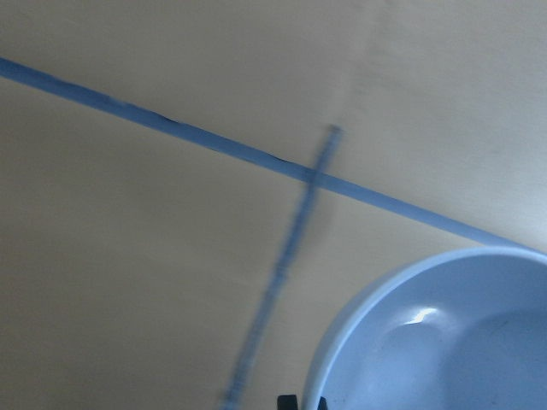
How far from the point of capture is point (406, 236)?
0.987ft

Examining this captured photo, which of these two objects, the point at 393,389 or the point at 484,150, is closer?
the point at 393,389

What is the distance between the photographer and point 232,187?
0.260 meters

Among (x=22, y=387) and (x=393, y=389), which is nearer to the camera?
(x=393, y=389)

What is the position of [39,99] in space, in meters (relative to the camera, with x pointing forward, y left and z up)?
(0.225, 0.133, 0.061)

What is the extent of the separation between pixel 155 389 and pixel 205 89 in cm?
19.8

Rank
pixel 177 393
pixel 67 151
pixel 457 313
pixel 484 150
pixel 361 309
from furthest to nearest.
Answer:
pixel 484 150, pixel 177 393, pixel 67 151, pixel 457 313, pixel 361 309

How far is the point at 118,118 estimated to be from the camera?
9.34 inches

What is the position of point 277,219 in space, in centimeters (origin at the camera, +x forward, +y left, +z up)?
(27.1, -0.3, -0.9)

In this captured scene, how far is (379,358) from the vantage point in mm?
194

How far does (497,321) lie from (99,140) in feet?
0.776

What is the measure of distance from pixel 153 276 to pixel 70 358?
0.230 feet

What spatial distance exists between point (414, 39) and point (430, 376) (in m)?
0.224

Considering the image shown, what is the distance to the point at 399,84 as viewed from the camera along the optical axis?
28.5 cm

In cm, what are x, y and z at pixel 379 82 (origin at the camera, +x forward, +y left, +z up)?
(28.1, -7.5, 8.8)

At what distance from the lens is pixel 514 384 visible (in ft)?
0.625

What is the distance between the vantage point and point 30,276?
233 millimetres

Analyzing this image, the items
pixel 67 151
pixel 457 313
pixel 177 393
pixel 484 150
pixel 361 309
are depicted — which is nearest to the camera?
pixel 361 309

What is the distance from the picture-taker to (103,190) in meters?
0.239

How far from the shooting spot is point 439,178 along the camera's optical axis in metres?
0.303

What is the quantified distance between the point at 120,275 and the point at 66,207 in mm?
52

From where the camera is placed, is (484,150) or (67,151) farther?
(484,150)

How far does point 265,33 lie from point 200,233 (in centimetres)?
13.6
